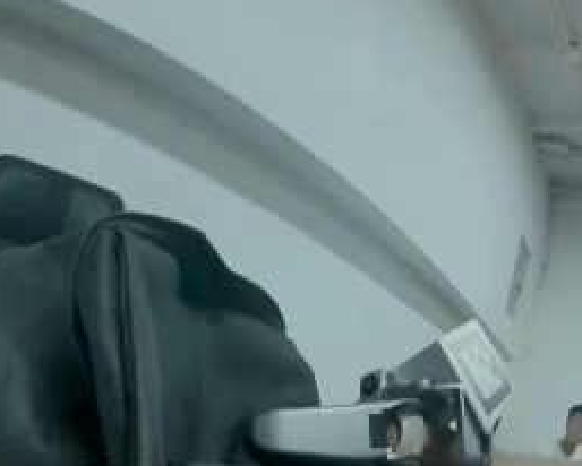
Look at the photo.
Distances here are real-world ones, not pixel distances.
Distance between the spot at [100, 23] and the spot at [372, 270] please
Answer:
about 126.7 cm
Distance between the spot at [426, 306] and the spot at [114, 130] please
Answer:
about 166.5 cm
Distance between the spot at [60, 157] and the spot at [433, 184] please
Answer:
about 129.9 cm
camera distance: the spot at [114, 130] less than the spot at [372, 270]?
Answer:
yes
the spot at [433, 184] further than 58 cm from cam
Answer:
yes
